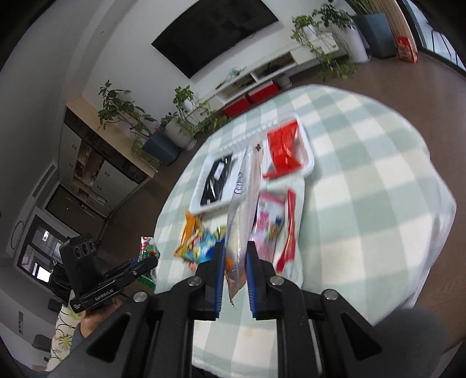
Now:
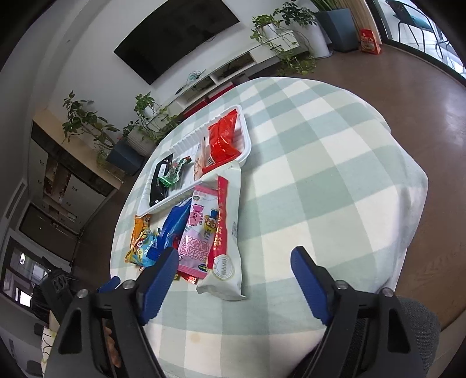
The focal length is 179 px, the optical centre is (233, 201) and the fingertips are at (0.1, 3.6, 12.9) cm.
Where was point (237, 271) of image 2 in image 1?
[299, 276]
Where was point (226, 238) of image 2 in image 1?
[294, 247]
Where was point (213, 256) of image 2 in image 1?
[283, 262]
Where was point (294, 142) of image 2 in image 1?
[350, 160]
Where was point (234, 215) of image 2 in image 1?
[298, 225]
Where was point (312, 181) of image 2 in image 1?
[366, 201]
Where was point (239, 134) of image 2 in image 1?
[297, 144]
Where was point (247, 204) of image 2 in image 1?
[308, 215]
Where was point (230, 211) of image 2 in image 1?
[296, 221]
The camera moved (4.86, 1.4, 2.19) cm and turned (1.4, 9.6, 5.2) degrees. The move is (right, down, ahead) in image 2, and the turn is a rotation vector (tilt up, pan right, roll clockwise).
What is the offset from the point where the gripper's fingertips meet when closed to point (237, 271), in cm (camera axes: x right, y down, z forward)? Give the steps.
Same point in image 1: (299, 276)
Lens distortion: too large to triangulate
Depth ~ 16.9 cm
Right of the camera ~ 0.3 cm
Down from the camera ~ 6.9 cm
From the fingertips = (right, down, depth) - fingertips = (0.3, 6.9, 16.9) - (0.1, 3.6, 12.9) = (0.2, 3.3, 4.0) cm
Between the fingers? no
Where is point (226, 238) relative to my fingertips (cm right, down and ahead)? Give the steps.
Same point in image 1: (294, 247)
Lens distortion: too large to triangulate
Depth ~ 17.6 cm
Right of the camera = (x - centre x) * depth / focal length = (226 - 233) * 17.6 / 179 = -0.7 cm
Down from the camera = (y - centre y) * depth / focal length = (238 - 201) * 17.6 / 179 = 3.6 cm
From the fingertips = (right, down, depth) - fingertips = (-0.7, 3.6, 17.6) - (0.1, 3.6, 12.9) = (-0.8, 0.0, 4.7) cm
Between the fingers? no
